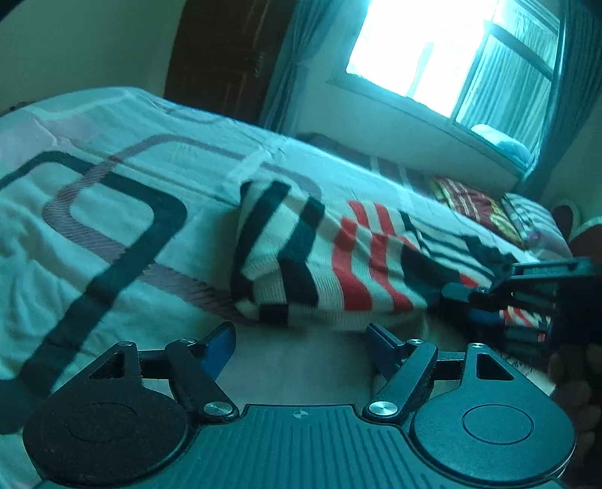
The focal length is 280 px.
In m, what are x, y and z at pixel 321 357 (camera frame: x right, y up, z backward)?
(0.012, -0.060, -0.168)

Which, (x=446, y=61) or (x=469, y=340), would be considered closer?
(x=469, y=340)

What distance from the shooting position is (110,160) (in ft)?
0.810

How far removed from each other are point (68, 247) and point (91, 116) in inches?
12.06

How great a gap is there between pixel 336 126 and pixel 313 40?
1.906 ft

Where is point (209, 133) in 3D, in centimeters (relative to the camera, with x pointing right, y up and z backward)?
(-13.6, 19.1, -37.4)

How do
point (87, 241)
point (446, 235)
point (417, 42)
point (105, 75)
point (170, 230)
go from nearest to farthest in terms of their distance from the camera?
point (87, 241), point (170, 230), point (446, 235), point (105, 75), point (417, 42)

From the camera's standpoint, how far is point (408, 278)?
0.753ft

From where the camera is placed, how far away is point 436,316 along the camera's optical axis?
220mm

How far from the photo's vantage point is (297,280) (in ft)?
0.536

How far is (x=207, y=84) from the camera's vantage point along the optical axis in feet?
5.039

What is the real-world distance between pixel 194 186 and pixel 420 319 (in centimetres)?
24.0

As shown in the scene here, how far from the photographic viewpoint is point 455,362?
8.4 cm

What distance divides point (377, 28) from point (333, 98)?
0.611m

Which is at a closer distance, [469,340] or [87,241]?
[87,241]

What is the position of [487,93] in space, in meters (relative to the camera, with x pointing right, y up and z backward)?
(2.027, 1.832, -2.161)

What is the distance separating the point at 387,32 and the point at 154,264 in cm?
197.0

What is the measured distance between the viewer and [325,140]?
5.212 feet

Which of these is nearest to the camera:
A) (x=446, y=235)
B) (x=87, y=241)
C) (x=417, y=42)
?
(x=87, y=241)

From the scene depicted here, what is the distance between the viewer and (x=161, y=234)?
197mm

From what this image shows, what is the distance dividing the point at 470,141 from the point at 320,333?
1.975 m

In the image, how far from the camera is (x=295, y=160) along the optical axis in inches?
15.02

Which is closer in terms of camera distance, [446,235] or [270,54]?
[446,235]
